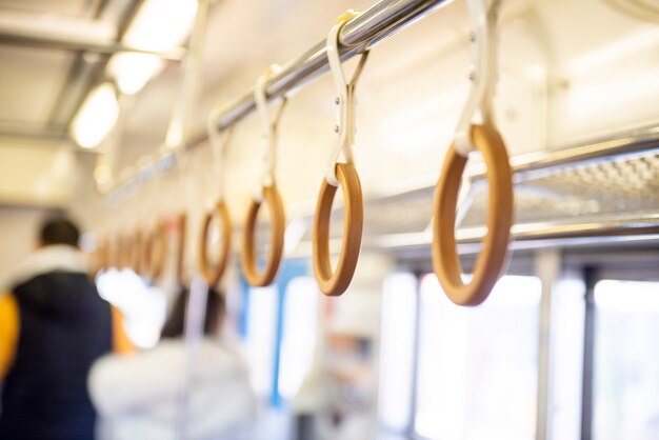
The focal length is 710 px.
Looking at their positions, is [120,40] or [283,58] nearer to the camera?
[120,40]

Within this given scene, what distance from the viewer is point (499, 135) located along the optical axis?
0.60 m

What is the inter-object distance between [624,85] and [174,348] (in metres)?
1.72

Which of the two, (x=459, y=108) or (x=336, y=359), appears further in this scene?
(x=336, y=359)

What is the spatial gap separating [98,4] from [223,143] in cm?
120

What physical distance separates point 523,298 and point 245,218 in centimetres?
155

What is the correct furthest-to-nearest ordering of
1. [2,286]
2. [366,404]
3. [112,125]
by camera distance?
[2,286] → [112,125] → [366,404]

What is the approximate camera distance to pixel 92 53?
252cm

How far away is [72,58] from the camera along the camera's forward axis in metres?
3.35

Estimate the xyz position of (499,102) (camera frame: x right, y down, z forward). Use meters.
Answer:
(0.53, -0.36, 2.19)

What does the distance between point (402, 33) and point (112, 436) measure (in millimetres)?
1944

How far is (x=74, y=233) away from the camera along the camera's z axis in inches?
105

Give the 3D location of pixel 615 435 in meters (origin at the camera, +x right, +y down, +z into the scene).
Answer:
(0.84, 0.63, 2.07)

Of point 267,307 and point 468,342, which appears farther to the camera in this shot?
point 267,307

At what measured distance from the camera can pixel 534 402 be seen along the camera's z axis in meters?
2.46

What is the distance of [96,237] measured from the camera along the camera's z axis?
3.84 metres

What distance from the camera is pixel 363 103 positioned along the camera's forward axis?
9.93 feet

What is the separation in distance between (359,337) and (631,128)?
2203mm

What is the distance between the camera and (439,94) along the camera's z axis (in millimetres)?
2652

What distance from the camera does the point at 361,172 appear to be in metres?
3.04

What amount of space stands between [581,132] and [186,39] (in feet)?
4.53

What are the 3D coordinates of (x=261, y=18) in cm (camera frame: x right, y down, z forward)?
(-29, -86, 301)

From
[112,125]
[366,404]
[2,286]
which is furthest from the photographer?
[2,286]
